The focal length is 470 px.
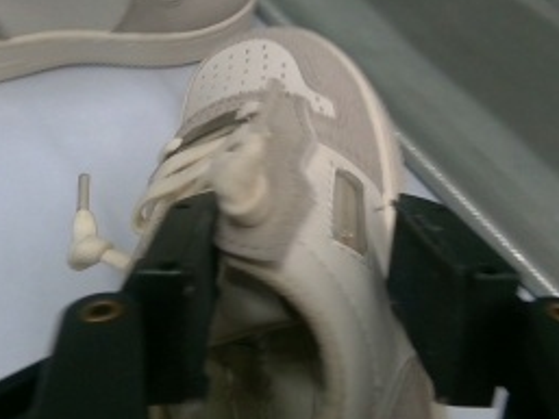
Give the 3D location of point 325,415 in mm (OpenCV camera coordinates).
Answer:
(8, 39, 88)

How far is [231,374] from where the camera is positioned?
99 millimetres

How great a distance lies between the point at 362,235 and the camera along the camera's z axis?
0.326 feet

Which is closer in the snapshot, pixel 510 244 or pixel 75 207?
pixel 75 207

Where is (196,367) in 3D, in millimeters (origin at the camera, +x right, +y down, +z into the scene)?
(-13, 25, 73)

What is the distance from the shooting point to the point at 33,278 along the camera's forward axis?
0.494ft

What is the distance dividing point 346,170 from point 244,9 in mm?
151

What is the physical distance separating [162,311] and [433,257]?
0.147ft

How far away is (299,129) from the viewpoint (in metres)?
0.11

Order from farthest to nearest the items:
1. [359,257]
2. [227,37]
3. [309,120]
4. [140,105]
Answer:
[227,37] > [140,105] > [309,120] > [359,257]

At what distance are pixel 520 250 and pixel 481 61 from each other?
13.8cm

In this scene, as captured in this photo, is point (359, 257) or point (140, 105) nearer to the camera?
point (359, 257)

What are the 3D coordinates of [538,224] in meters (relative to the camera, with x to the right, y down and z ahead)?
(0.121, 0.007, 0.227)

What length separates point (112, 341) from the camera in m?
0.06

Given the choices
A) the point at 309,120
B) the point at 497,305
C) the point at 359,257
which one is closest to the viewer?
the point at 497,305

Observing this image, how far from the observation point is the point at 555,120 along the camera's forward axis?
0.28m

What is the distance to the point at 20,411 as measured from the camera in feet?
0.20

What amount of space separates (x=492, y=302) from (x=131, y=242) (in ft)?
0.42

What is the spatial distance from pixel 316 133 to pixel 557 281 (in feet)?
0.50

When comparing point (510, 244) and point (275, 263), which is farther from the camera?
point (510, 244)

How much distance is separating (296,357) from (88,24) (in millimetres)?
160

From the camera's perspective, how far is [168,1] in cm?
19.7

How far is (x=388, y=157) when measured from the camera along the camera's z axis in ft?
0.41
